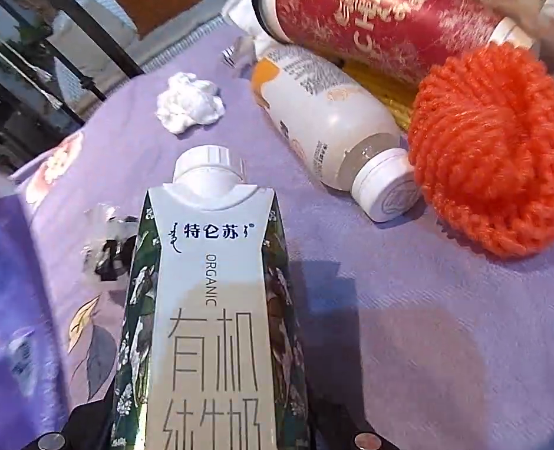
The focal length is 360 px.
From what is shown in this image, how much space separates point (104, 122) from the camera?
414 mm

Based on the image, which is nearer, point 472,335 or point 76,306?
point 472,335

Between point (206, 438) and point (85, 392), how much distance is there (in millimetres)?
166

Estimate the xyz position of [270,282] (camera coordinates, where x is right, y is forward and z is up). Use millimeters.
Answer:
(-2, 102, -16)

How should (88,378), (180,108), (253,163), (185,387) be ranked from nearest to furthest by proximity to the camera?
(185,387) → (88,378) → (253,163) → (180,108)

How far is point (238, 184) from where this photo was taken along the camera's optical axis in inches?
5.12

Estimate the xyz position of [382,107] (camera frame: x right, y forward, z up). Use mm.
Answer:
(55, 173, 60)

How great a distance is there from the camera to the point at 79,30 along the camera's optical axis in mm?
1479

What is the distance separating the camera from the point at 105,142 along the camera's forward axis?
38.6cm

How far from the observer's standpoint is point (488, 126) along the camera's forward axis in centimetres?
11.2

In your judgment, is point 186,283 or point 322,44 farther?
point 322,44

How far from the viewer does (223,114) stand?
302mm

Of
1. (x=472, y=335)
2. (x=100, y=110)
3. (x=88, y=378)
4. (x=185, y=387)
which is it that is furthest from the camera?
(x=100, y=110)

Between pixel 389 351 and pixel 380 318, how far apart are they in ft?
0.050

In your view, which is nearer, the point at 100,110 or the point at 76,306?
the point at 76,306

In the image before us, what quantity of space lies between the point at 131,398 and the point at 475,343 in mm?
116

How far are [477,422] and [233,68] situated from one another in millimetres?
340

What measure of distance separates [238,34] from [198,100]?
0.130 m

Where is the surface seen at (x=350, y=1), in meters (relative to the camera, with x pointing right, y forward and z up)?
(0.045, 0.168, 0.122)

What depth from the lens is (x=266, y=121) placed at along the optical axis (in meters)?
0.273

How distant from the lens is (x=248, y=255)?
107 millimetres

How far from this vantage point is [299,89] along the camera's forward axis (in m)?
0.199

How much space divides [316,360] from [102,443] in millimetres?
94
